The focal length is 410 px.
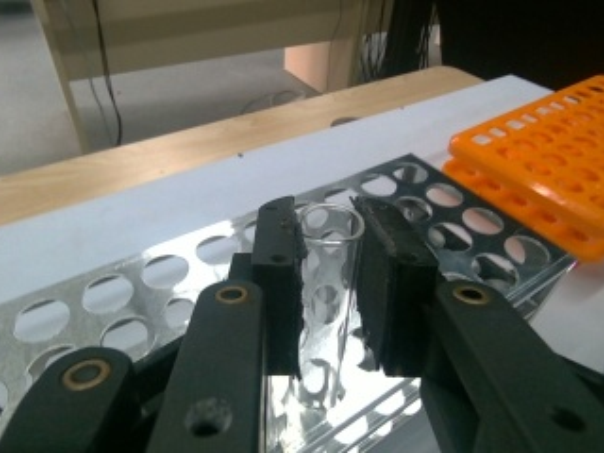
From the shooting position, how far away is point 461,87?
0.552 metres

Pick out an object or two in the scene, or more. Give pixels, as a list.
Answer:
- upright clear glass tube [323,284]

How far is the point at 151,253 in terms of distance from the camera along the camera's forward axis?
170mm

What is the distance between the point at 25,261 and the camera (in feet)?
0.845

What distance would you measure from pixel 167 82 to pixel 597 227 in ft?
7.134

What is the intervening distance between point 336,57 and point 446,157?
61.60 inches

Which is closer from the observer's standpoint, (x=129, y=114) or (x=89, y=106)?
(x=89, y=106)

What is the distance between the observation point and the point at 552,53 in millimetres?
1060

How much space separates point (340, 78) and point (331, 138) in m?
1.564

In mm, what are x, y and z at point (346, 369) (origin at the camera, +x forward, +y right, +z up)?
(125, 13, -43)

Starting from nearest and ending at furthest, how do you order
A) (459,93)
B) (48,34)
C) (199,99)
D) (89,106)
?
(459,93) < (48,34) < (89,106) < (199,99)

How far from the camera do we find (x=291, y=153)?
1.218 ft

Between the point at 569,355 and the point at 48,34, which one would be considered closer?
the point at 569,355

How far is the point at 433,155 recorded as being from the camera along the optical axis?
0.385 m

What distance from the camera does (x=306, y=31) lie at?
1570 mm

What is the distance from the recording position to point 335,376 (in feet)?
0.392

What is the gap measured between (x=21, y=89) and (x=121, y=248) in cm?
227.1

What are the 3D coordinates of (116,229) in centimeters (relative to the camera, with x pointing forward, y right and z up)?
(28.5, -13.2, -0.2)
